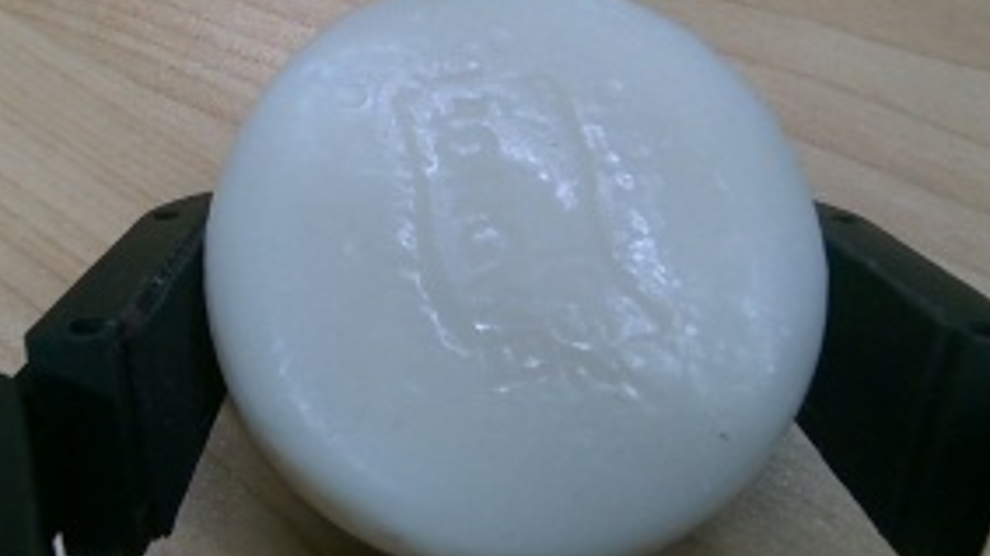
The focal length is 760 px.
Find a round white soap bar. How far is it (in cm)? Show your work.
Location: (519, 267)
Endpoints: (295, 61), (730, 496)
Span in pixels = sqrt((730 - 295)^2 + (496 - 61)^2) = 615 px
Actual span: about 5.8 cm
Depth = focal length * actual span / span in pixels = 760 * 5.8 / 615 = 7.2 cm
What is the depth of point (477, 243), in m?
0.07
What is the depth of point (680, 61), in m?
0.08
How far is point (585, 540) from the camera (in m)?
0.06
